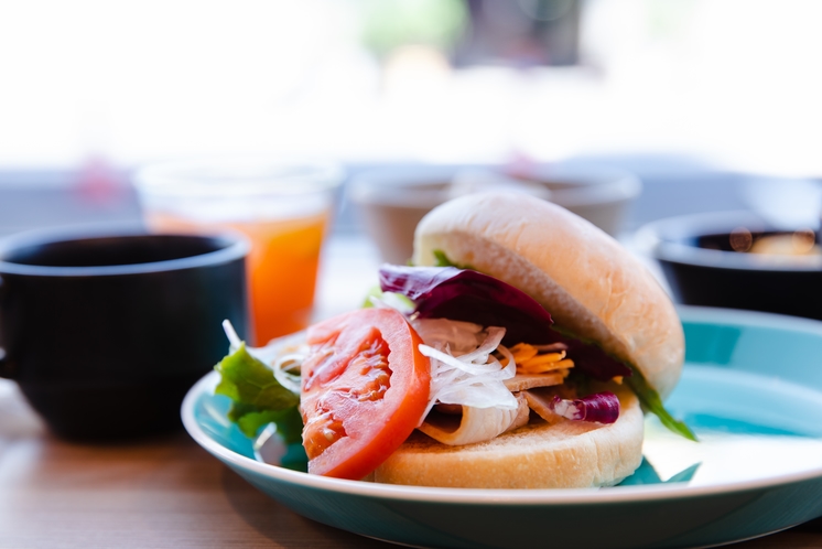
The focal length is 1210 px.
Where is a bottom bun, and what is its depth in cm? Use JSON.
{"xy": [527, 455], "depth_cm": 38.0}
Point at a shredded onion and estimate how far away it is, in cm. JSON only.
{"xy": [465, 364], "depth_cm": 40.2}
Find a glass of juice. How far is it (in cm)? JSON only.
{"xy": [258, 215], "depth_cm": 57.8}
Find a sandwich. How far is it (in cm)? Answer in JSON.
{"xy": [482, 358], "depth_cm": 41.1}
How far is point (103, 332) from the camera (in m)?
0.446
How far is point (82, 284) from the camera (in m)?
0.442
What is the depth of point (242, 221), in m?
0.577
